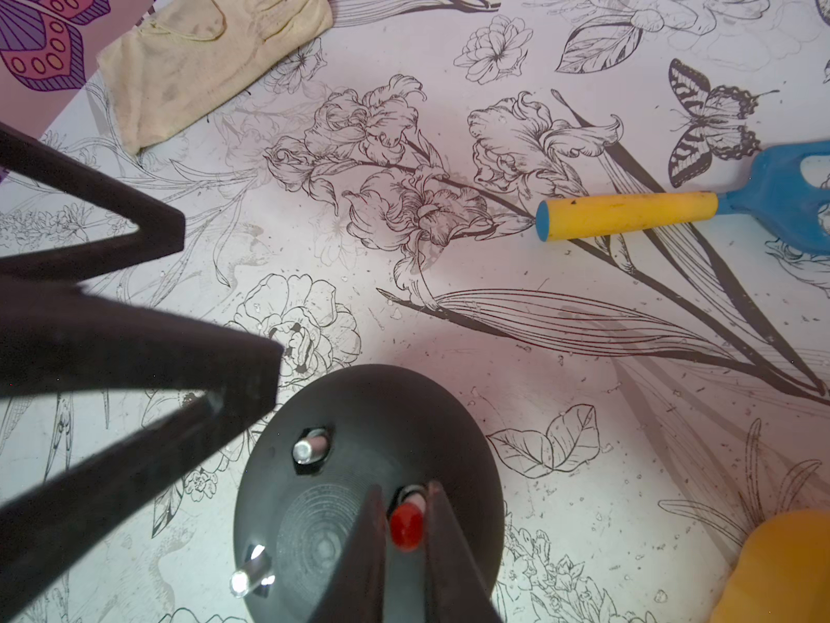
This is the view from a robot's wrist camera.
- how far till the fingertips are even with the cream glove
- Roughly 339 mm
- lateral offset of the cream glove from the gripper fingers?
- 192 mm to the left
